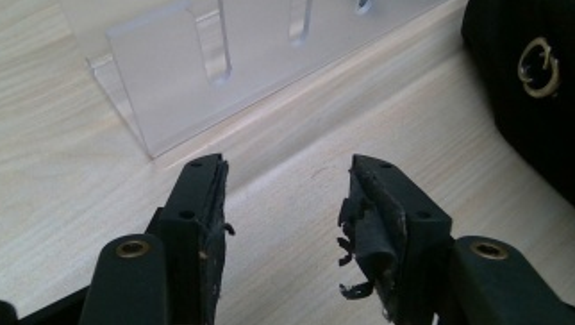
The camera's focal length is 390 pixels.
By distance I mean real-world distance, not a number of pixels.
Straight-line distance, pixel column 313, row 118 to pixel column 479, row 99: 8.7cm.
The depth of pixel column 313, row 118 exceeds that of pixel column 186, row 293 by 11.0cm.
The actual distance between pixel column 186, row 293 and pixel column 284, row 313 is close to 7.2cm.
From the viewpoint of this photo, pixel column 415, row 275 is 7.8cm away.
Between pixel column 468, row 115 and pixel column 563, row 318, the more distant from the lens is pixel column 468, row 115.
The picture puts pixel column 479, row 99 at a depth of 20.3cm.
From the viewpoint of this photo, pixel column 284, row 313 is 13.8cm away.
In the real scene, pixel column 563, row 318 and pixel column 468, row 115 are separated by 15.4cm, point to point.
